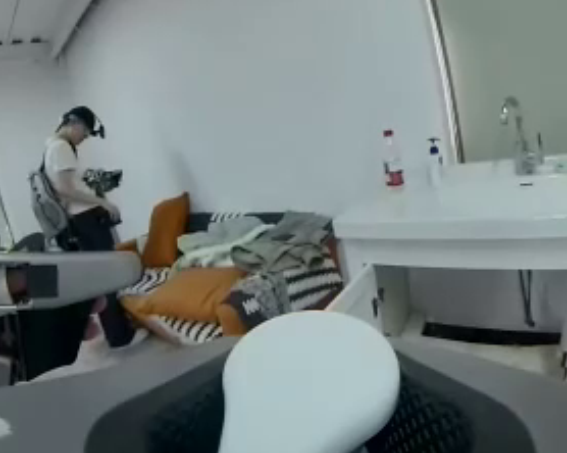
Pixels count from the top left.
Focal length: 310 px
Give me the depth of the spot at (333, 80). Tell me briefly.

1.18 meters from the camera.

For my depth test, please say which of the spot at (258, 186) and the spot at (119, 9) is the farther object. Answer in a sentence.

That's the spot at (119, 9).

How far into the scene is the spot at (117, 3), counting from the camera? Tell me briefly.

Depth: 1.97 meters.

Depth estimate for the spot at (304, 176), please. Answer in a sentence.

That's 1.44 meters.

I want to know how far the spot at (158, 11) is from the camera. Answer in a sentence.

It's about 1.69 meters away.

